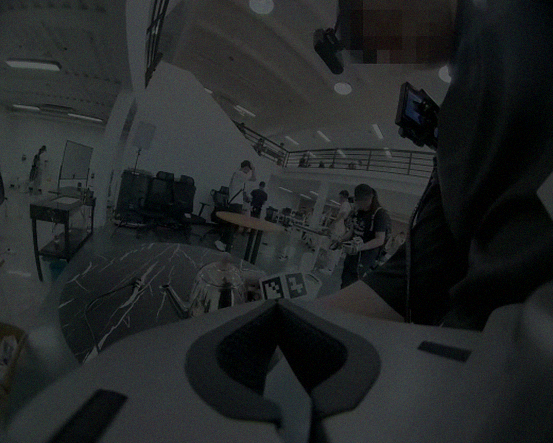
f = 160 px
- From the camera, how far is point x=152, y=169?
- ~9.6 feet.
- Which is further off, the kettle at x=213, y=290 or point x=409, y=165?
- Point x=409, y=165.
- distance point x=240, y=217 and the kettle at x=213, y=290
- ~6.9 feet.
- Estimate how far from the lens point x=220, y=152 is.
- ~12.6 feet.
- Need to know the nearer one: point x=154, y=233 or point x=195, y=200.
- Point x=154, y=233.
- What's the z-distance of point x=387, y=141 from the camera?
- ~18.9 feet.
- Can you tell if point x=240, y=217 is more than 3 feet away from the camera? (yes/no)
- Yes.
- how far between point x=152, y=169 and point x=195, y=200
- ~4.0 feet.
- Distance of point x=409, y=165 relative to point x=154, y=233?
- ~21.1 feet.
